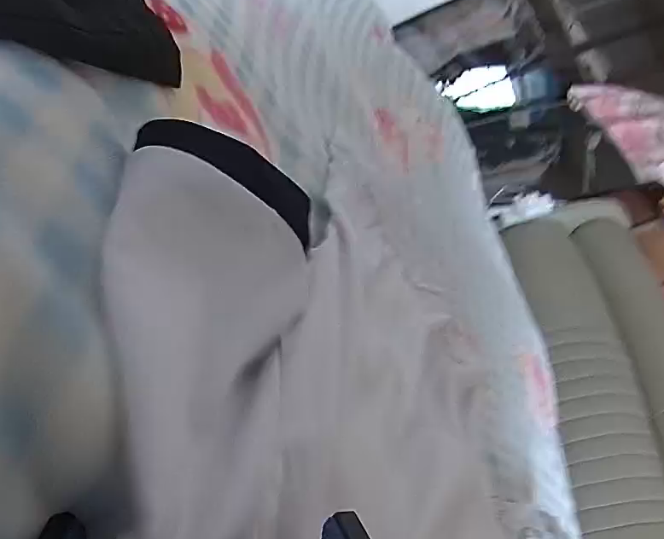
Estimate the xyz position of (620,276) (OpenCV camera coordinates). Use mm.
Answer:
(857, -28, 1392)

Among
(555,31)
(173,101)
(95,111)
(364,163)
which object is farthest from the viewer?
(555,31)

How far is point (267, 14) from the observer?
48.2 centimetres

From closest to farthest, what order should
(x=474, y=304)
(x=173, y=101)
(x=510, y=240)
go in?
(x=173, y=101)
(x=474, y=304)
(x=510, y=240)

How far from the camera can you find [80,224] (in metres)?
0.126

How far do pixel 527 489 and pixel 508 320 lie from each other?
0.322 meters

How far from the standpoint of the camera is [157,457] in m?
0.106

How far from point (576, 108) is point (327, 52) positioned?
185.2 cm

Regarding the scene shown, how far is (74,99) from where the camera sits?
0.152 m

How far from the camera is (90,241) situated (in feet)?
0.412

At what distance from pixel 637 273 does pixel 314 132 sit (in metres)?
1.330

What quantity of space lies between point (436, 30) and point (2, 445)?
219.0 centimetres

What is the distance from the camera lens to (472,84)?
6.889ft

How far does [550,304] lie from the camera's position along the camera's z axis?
53.28 inches

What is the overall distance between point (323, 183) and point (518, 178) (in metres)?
2.198

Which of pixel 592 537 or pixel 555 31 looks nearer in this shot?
pixel 592 537

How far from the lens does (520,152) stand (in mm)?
2273

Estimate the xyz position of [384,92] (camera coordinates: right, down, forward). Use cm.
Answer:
(10.6, -32.0, 91.4)

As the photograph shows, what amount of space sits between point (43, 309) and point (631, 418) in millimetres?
1266

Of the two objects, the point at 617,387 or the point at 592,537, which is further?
the point at 617,387

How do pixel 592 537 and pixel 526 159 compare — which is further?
pixel 526 159

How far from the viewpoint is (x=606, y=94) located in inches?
75.81

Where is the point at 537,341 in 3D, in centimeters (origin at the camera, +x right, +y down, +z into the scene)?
(42.2, 12.3, 100.9)
